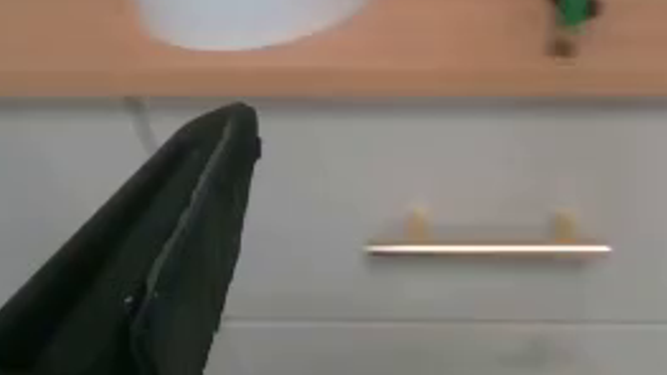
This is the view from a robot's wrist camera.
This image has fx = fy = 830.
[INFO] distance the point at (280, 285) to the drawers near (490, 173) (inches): 7.3
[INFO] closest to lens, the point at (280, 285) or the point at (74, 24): point at (74, 24)
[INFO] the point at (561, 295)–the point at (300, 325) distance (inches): 7.6
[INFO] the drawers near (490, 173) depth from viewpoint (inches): 19.1
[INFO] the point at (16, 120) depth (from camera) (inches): 20.4
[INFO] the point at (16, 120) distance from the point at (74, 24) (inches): 2.6
